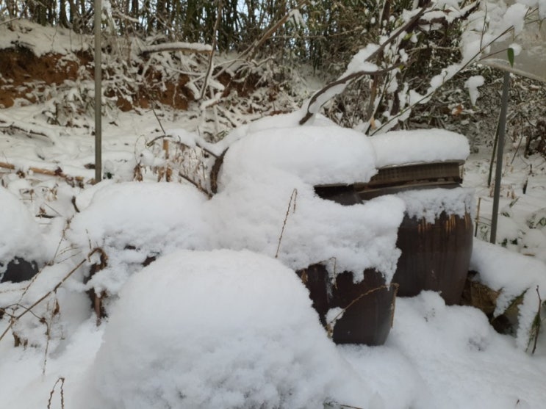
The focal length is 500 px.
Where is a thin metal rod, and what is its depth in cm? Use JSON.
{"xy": [500, 155], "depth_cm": 268.8}
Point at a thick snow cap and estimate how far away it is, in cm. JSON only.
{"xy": [419, 147], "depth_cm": 213.7}
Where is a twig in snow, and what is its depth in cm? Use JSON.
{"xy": [340, 82], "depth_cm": 209.2}
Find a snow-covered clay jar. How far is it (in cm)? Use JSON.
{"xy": [314, 222], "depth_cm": 178.8}
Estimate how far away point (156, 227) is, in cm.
199.4
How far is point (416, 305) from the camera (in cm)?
233.0
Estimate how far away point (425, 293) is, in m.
2.320
